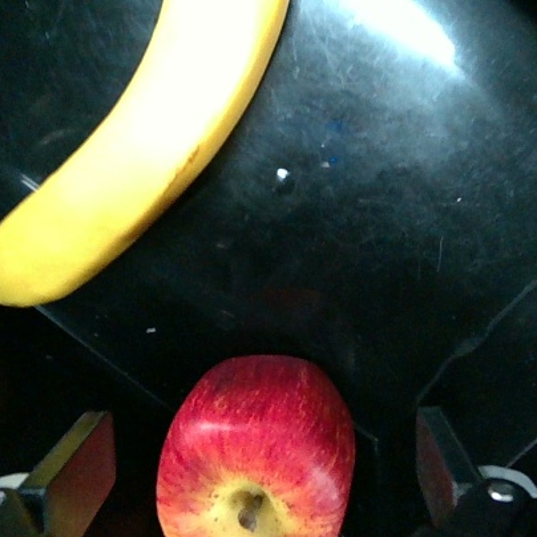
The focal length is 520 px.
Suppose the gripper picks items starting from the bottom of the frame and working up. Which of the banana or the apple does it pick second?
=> The banana.
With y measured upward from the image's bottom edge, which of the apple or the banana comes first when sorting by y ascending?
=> The apple.
